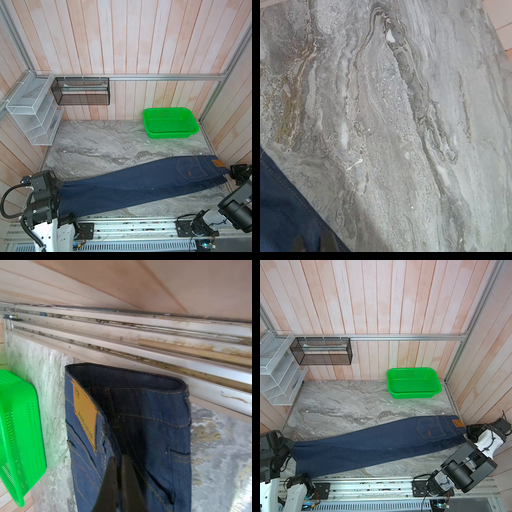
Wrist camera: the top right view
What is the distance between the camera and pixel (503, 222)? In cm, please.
That's 53.1cm.

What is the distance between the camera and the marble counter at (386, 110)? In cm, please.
That's 38.4cm.

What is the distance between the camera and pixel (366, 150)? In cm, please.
That's 35.0cm.

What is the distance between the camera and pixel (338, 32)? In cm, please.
That's 34.3cm.

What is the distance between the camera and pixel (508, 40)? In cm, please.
That's 63.9cm.

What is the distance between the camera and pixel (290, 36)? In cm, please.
That's 29.3cm.

